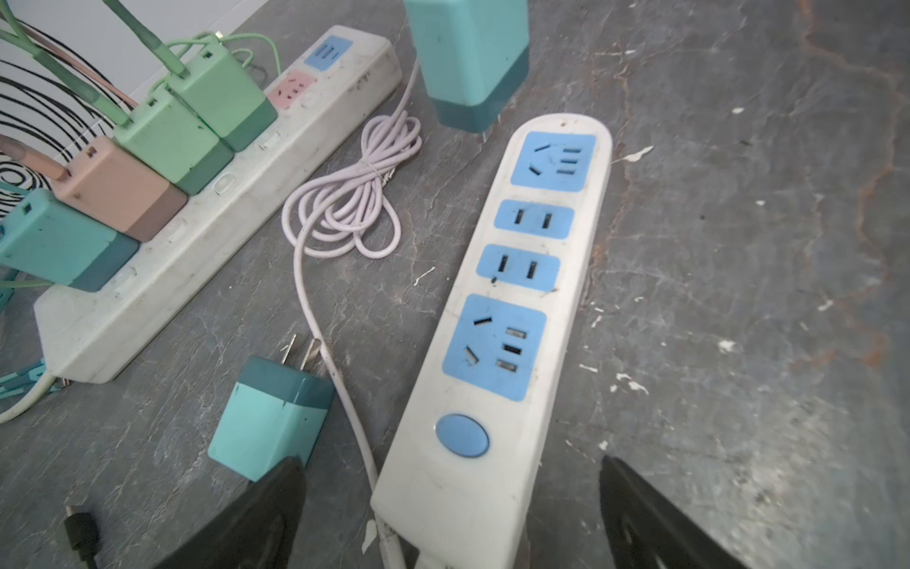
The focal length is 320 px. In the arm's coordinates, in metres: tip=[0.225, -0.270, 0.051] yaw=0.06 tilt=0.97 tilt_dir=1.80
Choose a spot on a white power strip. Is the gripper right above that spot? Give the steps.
White power strip: pixel (459, 471)
Where the gripper would land: (462, 472)
Gap right in the image ≈ -0.001 m
Gap up in the image ≈ 0.000 m
Image right, in the arm's axes = (cos(yaw), sin(yaw)) = (cos(0.06), sin(0.06)) = (0.998, 0.060)
Image up, in the arm's axes = (-sin(yaw), cos(yaw)) = (-0.060, 0.998)
Move = gap right × image right + gap up × image up = -0.001 × (0.998, 0.060) + 0.000 × (-0.060, 0.998) = (-0.001, 0.000) m
New position = tip + move = (0.225, -0.270) + (-0.001, 0.000) = (0.224, -0.270) m
Length of the move = √((-0.001)² + 0.000²) = 0.001 m
Lined up (within 0.02 m)? 0.001 < 0.02, so yes
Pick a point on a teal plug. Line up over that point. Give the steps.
Teal plug: pixel (279, 401)
Where the gripper would land: (462, 472)
Gap right in the image ≈ -0.084 m
Gap up in the image ≈ 0.026 m
Image right, in the arm's axes = (cos(yaw), sin(yaw)) = (cos(0.06), sin(0.06)) = (0.998, 0.060)
Image up, in the arm's axes = (-sin(yaw), cos(yaw)) = (-0.060, 0.998)
Move = gap right × image right + gap up × image up = -0.084 × (0.998, 0.060) + 0.026 × (-0.060, 0.998) = (-0.085, 0.021) m
New position = tip + move = (0.225, -0.270) + (-0.085, 0.021) = (0.140, -0.249) m
Length of the move = √((-0.085)² + 0.021²) = 0.088 m
Already lined up (within 0.02 m)? 0.088 ≥ 0.02, so no
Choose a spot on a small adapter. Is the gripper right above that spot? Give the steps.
Small adapter: pixel (166, 137)
Where the gripper would land: (462, 472)
Gap right in the image ≈ -0.174 m
Gap up in the image ≈ 0.172 m
Image right, in the arm's axes = (cos(yaw), sin(yaw)) = (cos(0.06), sin(0.06)) = (0.998, 0.060)
Image up, in the arm's axes = (-sin(yaw), cos(yaw)) = (-0.060, 0.998)
Move = gap right × image right + gap up × image up = -0.174 × (0.998, 0.060) + 0.172 × (-0.060, 0.998) = (-0.184, 0.161) m
New position = tip + move = (0.225, -0.270) + (-0.184, 0.161) = (0.041, -0.109) m
Length of the move = √((-0.184)² + 0.161²) = 0.244 m
Lined up (within 0.02 m)? 0.244 ≥ 0.02, so no
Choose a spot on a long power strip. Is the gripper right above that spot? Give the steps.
Long power strip: pixel (96, 328)
Where the gripper would land: (462, 472)
Gap right in the image ≈ -0.226 m
Gap up in the image ≈ 0.074 m
Image right, in the arm's axes = (cos(yaw), sin(yaw)) = (cos(0.06), sin(0.06)) = (0.998, 0.060)
Image up, in the arm's axes = (-sin(yaw), cos(yaw)) = (-0.060, 0.998)
Move = gap right × image right + gap up × image up = -0.226 × (0.998, 0.060) + 0.074 × (-0.060, 0.998) = (-0.230, 0.060) m
New position = tip + move = (0.225, -0.270) + (-0.230, 0.060) = (-0.005, -0.210) m
Length of the move = √((-0.230)² + 0.060²) = 0.238 m
Lined up (within 0.02 m)? 0.238 ≥ 0.02, so no
